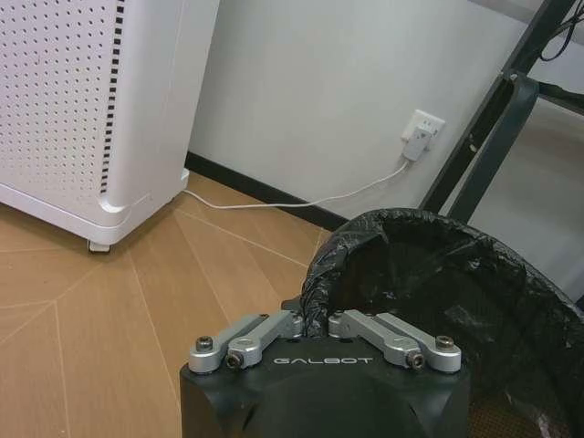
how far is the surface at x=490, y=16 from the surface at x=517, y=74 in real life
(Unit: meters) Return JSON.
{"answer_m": 0.23}
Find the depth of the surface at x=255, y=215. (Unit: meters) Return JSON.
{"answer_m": 1.07}
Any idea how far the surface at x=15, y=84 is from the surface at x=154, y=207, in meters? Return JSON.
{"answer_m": 0.33}
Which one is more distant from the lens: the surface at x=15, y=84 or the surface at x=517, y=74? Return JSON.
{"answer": "surface at x=517, y=74"}
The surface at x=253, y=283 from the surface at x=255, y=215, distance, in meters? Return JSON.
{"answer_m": 0.29}
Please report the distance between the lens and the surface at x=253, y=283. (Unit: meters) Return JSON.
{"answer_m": 0.83}
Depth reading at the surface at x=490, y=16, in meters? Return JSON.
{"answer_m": 0.82}
